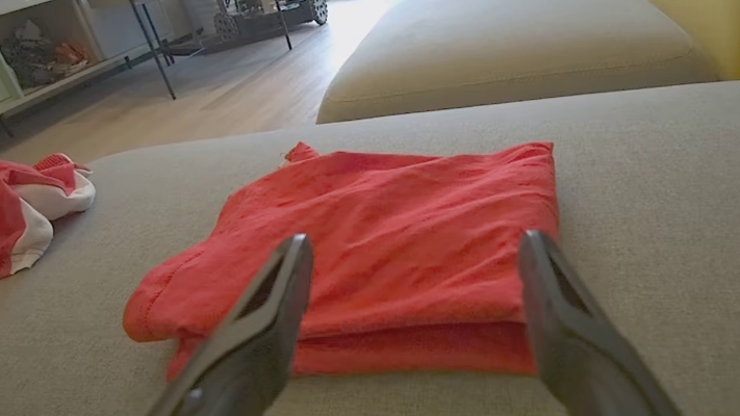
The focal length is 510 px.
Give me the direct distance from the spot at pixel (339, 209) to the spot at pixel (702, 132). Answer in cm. About 27.3 cm.
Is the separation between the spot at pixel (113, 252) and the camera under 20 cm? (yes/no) no
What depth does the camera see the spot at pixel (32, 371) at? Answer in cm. About 31.7 cm.
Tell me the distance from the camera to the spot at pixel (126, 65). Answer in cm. Somewhere near 313.1 cm.
